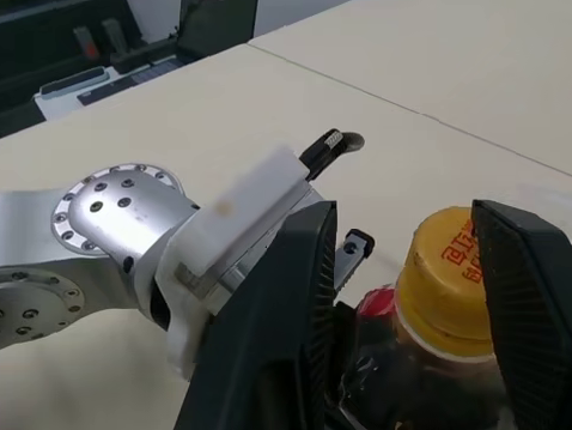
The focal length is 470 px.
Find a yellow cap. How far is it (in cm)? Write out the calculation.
Pixel: (454, 273)
Edge pixels: (428, 217), (449, 359)
Apparent span = sqrt((449 - 428)^2 + (359 - 217)^2) = 144 px
Actual span: about 3.1 cm
Depth = focal length * actual span / apparent span = 470 * 3.1 / 144 = 10.1 cm
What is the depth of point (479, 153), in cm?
39.4
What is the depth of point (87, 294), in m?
0.210
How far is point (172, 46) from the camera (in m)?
1.074
